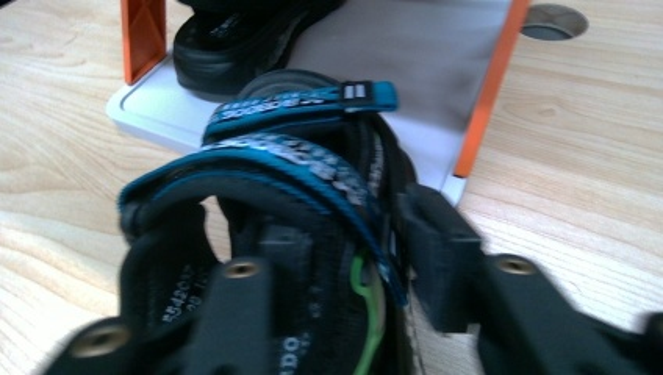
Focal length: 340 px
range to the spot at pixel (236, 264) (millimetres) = 67
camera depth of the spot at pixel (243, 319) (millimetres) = 54
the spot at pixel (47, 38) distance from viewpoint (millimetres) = 332
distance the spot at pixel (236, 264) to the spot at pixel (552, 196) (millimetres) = 160
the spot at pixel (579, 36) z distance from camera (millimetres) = 232
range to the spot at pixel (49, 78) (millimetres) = 287
